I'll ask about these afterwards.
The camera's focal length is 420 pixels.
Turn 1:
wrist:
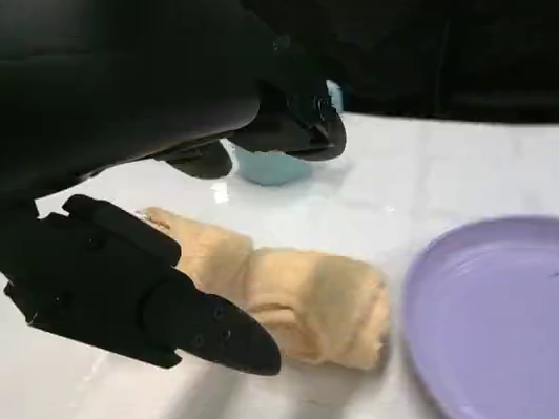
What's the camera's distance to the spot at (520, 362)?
23.7 cm.
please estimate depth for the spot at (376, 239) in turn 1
34.2 cm.
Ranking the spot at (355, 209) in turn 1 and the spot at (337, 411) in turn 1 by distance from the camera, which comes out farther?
The spot at (355, 209) in turn 1.
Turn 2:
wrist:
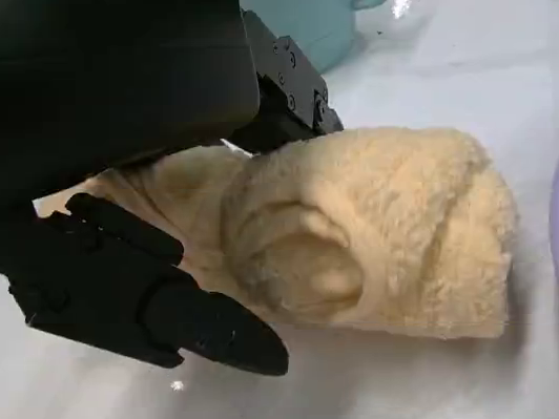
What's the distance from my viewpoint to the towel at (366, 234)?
10.3 cm.
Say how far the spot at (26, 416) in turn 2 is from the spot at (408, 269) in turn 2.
18.8 cm.
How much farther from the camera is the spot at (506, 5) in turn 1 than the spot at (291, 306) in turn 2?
47.8 cm.
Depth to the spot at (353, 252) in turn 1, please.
33.2 cm.
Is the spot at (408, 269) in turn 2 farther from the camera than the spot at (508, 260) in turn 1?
No.
